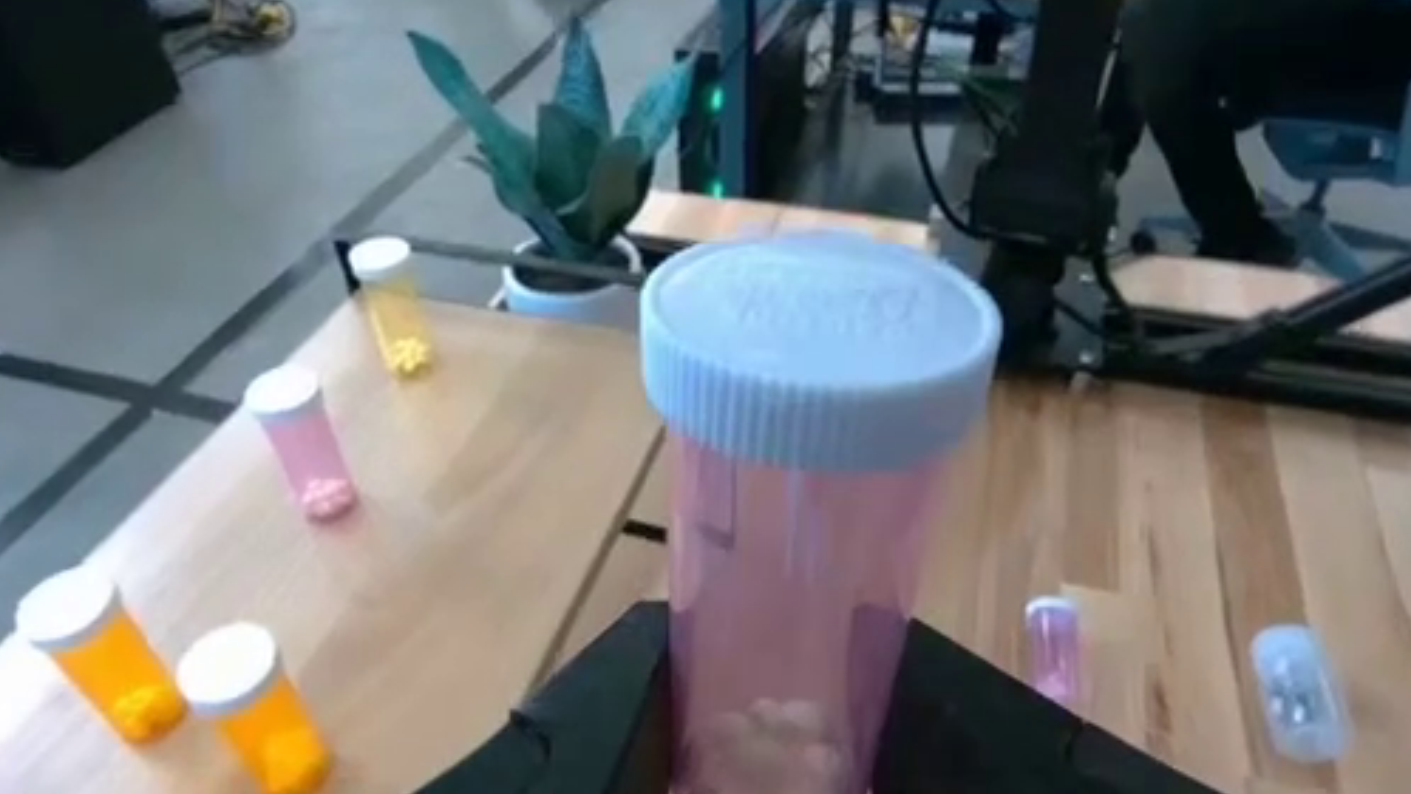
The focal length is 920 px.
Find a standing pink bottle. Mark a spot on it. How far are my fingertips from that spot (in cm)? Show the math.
Where the fingertips would meet: at (782, 650), depth ≈ 11.0 cm
Standing pink bottle: at (301, 440), depth ≈ 35.2 cm
Forward = object depth − fingertip depth = 35.2 − 11.0 = 24.2 cm
Right of the fingertips ≈ -16.2 cm
Down from the fingertips ≈ -3.8 cm
Straight-line distance = √(forward² + right² + down²) = √(24.2² + (-16.2)² + (-3.8)²) = 29.4 cm
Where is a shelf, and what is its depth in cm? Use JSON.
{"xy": [468, 571], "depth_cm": 35.6}
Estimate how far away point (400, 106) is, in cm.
313.9
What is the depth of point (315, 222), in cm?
260.2
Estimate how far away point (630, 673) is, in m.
0.084
